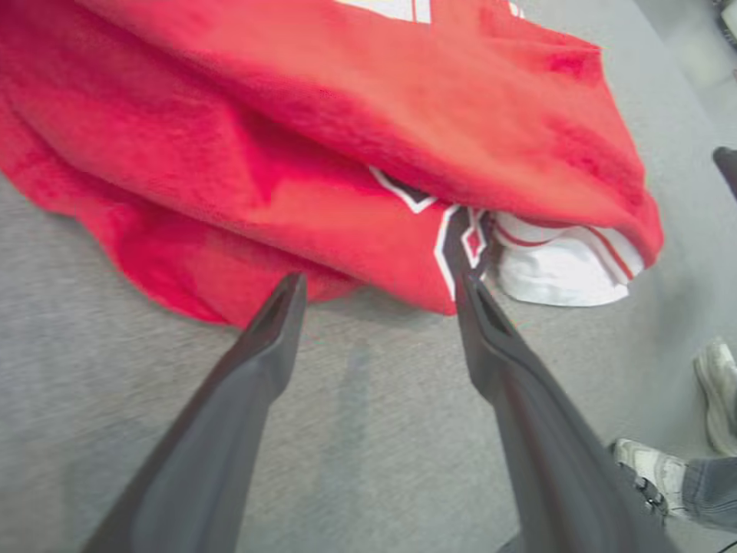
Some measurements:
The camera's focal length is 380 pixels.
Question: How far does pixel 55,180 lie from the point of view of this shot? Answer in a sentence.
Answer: Pixel 55,180 sits 4.7 inches from the camera.

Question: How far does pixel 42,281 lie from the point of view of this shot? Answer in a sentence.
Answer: Pixel 42,281 sits 4.7 inches from the camera.

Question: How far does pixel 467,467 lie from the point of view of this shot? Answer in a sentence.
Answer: Pixel 467,467 sits 6.7 inches from the camera.

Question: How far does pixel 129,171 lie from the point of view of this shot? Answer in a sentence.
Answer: Pixel 129,171 sits 4.5 inches from the camera.

